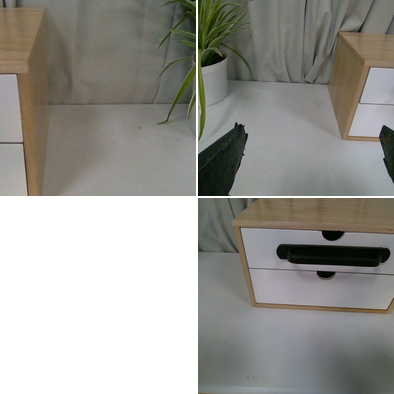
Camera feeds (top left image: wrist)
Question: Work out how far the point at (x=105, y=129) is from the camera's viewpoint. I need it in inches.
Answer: 22.4 inches.

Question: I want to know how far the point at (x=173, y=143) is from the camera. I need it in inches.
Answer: 21.2 inches.

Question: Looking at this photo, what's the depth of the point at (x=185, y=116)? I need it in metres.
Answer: 0.618 metres.

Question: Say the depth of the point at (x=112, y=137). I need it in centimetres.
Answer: 54.5 centimetres.

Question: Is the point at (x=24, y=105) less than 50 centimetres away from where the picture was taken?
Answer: Yep.

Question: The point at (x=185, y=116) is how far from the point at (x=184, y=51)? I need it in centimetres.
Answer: 12.7 centimetres.

